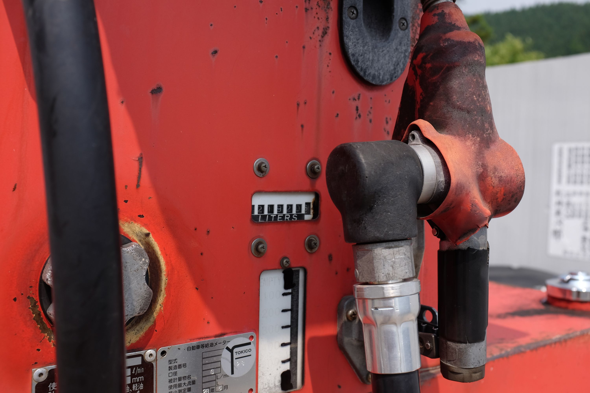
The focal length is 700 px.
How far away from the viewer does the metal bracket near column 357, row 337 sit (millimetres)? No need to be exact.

Approximately 668 mm.

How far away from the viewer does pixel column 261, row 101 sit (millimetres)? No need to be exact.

Approximately 603 mm.

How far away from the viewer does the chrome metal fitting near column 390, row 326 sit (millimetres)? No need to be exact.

Approximately 547 mm.

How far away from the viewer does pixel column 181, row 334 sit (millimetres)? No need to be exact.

Approximately 571 mm.

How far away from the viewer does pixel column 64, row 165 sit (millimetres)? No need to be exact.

Approximately 403 mm.

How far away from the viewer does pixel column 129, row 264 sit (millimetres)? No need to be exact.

Approximately 523 mm.

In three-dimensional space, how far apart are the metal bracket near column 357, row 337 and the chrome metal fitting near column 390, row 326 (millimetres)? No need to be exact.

roughly 126 mm

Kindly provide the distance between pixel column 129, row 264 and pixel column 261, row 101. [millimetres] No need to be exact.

Close to 182 mm.

